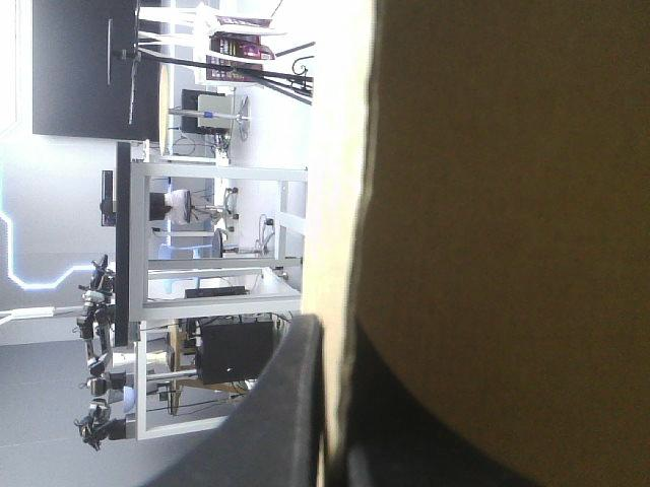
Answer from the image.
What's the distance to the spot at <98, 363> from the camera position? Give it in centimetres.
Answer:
about 240.9cm
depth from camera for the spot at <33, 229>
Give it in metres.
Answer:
about 3.925m
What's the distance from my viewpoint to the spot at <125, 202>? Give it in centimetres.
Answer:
about 175.9cm
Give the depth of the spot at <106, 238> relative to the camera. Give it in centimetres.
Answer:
about 408.4cm
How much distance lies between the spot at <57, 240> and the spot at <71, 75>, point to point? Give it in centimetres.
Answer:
about 127.9cm
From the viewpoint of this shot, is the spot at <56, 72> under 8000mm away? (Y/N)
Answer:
Y
